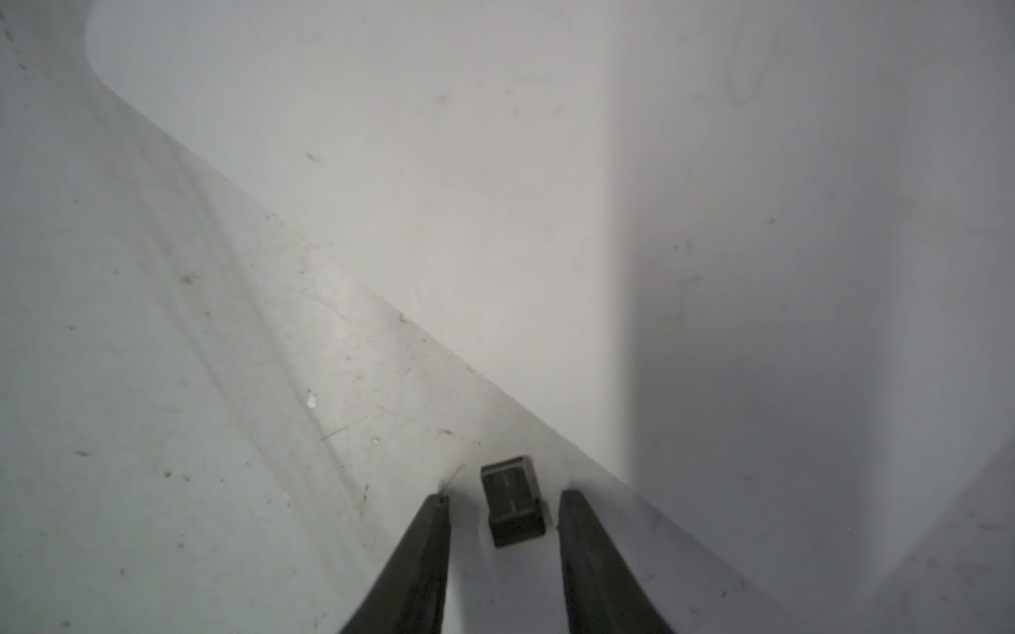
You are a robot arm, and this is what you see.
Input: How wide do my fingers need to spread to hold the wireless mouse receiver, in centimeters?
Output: 1.5cm
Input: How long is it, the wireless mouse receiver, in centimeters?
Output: 2.1cm
